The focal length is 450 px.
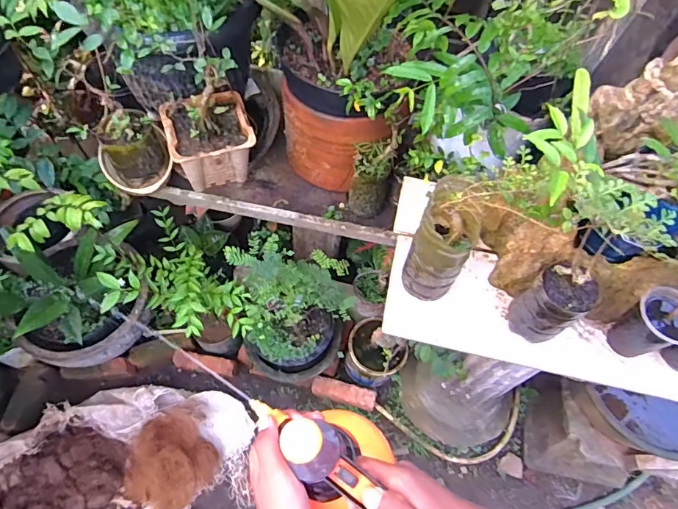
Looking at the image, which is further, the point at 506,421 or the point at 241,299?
the point at 506,421

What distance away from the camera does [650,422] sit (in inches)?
40.12

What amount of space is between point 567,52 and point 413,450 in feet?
3.71

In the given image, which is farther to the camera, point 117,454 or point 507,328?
point 117,454

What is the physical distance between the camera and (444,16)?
69.0 centimetres

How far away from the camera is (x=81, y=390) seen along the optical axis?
1.39 metres

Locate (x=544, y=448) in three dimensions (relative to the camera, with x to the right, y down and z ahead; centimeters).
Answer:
(62.0, 58.5, 138.1)

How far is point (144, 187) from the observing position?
1015 millimetres

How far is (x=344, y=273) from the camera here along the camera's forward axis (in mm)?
1161

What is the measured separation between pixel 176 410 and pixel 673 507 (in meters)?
1.49

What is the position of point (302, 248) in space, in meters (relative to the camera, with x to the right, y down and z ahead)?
(-0.121, -0.021, 1.458)

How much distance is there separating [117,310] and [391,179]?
2.686 feet

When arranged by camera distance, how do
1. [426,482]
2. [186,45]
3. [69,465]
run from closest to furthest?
[426,482] < [186,45] < [69,465]

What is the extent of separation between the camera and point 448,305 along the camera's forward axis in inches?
30.69

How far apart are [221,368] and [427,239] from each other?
988 mm

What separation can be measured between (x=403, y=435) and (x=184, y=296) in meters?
0.81

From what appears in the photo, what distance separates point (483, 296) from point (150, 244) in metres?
0.94

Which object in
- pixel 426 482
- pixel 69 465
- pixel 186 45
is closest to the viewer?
pixel 426 482

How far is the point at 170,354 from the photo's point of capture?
1.44m

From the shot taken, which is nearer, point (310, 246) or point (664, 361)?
point (664, 361)

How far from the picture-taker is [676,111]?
22.06 inches

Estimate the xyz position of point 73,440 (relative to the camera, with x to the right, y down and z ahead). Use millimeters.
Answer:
(-800, 559, 1320)

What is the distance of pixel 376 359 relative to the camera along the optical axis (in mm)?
1347
